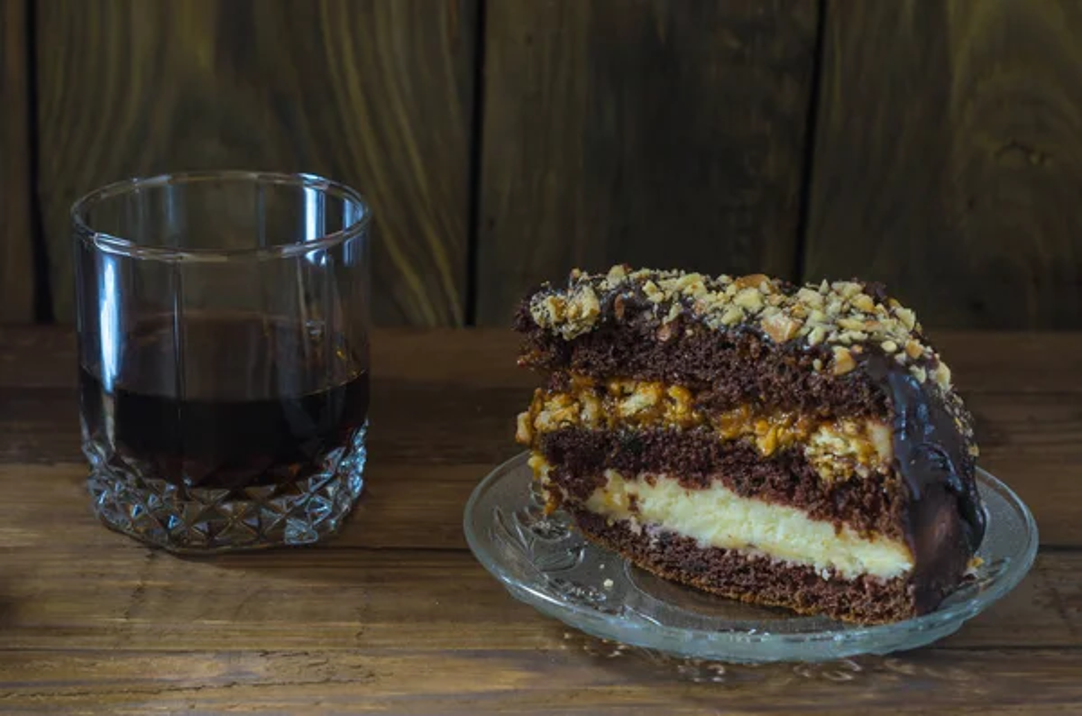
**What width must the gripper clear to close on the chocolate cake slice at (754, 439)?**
3.3 inches

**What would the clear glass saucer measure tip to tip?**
5.3 inches

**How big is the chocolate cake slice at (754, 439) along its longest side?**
5.0 inches

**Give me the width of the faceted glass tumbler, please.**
3.0 inches

